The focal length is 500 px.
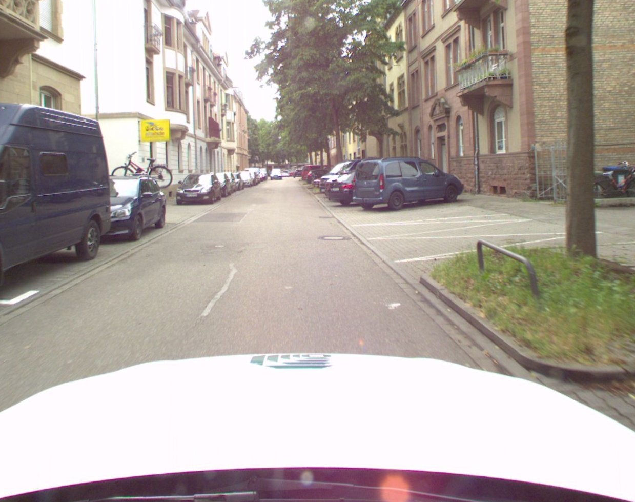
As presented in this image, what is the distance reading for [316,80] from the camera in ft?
94.4

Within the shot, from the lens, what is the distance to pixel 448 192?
18826 millimetres

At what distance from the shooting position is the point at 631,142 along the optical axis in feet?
57.1

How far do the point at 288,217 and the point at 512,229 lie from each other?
779cm

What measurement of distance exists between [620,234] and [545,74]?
9.23 m

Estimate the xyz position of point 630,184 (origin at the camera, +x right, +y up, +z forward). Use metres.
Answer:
(8.88, 1.93, 14.75)

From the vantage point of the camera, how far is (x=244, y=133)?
76564mm

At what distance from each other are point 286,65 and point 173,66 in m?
7.23

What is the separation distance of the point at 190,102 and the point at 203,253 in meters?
28.0

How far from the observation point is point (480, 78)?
60.1 feet

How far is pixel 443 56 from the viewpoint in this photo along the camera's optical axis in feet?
80.1

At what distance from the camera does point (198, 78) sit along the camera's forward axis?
38.0 meters

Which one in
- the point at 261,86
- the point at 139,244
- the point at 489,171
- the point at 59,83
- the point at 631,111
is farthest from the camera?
the point at 261,86

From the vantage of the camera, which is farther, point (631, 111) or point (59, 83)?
point (631, 111)

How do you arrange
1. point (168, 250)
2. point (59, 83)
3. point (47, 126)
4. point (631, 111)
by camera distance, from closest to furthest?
point (47, 126) < point (168, 250) < point (59, 83) < point (631, 111)

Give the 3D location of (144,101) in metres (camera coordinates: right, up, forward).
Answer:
(-8.47, 7.09, 22.76)

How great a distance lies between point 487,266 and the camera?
6779mm

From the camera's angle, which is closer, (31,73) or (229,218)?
(31,73)

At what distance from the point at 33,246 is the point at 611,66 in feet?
60.3

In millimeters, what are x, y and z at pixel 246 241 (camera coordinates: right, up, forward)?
(-1638, 234, 11215)

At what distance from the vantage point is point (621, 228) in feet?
34.6

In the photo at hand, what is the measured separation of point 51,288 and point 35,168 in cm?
165

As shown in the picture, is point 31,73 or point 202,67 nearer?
point 31,73
